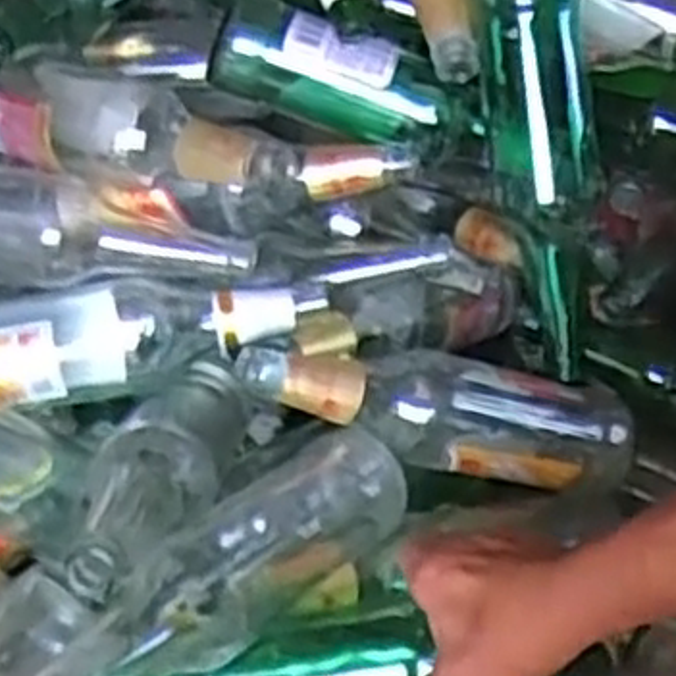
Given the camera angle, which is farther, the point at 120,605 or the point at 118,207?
the point at 118,207

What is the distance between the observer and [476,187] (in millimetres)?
838

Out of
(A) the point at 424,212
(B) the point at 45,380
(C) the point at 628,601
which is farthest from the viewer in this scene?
(A) the point at 424,212

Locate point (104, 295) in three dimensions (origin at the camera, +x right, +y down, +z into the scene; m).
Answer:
(-0.139, -0.026, 0.753)

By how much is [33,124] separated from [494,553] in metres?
0.371

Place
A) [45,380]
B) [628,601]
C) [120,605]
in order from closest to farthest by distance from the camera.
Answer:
1. [628,601]
2. [120,605]
3. [45,380]

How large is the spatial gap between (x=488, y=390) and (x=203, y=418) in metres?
0.174

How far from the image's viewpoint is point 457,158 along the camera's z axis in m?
0.821

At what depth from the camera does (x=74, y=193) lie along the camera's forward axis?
772 mm

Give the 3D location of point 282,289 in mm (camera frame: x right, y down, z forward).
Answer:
(-33, -29, 753)

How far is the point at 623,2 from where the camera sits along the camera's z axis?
0.799 m

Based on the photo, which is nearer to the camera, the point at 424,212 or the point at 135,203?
the point at 135,203

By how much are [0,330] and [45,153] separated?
0.113 m

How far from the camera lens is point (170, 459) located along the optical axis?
2.240 feet

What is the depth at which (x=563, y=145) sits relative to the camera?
2.459 ft

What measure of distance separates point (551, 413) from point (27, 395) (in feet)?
1.032

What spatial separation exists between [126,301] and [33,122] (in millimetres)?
121

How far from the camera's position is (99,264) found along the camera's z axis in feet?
2.448

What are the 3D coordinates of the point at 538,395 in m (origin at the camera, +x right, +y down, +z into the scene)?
(0.125, 0.036, 0.778)

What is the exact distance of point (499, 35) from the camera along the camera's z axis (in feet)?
2.435

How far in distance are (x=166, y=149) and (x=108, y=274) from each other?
0.083 metres

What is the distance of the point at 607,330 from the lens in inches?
32.19

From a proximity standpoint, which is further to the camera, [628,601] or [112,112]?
[112,112]
